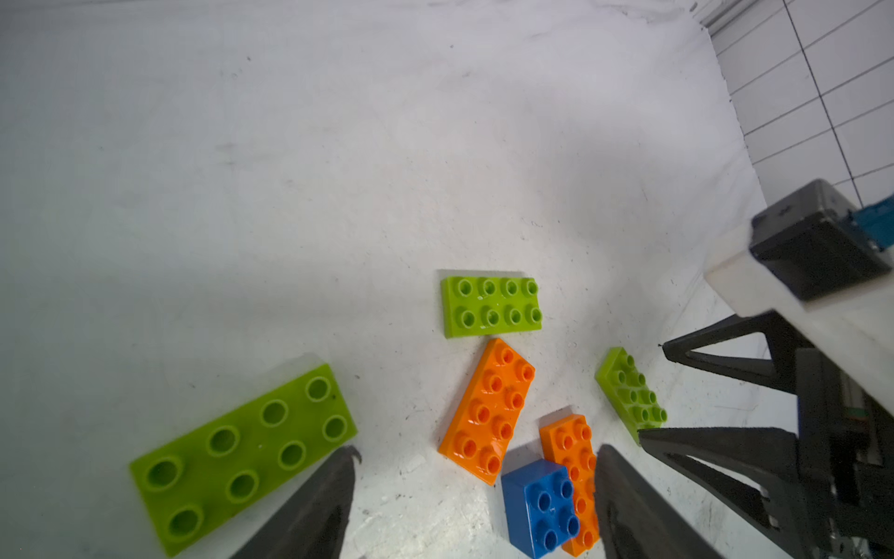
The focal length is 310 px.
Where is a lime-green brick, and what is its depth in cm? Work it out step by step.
Location: (227, 462)
Edges: (225, 415), (265, 494)
Apparent size = √((265 - 225)² + (494 - 415)²) = 89 px
Real size ≈ 3.0 cm
Depth = focal length × real size / apparent size = 310 × 3.0 / 89 = 10.4 cm
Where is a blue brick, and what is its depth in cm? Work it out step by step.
Location: (538, 490)
Edges: (506, 514), (572, 503)
Apparent size = √((572 - 506)² + (514 - 503)²) = 67 px
Real size ≈ 3.5 cm
Depth = focal length × real size / apparent size = 310 × 3.5 / 67 = 16.2 cm
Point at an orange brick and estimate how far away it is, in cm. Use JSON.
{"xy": [482, 426], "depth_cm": 15.8}
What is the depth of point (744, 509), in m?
0.16
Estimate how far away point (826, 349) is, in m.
0.12
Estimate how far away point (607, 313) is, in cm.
24.1
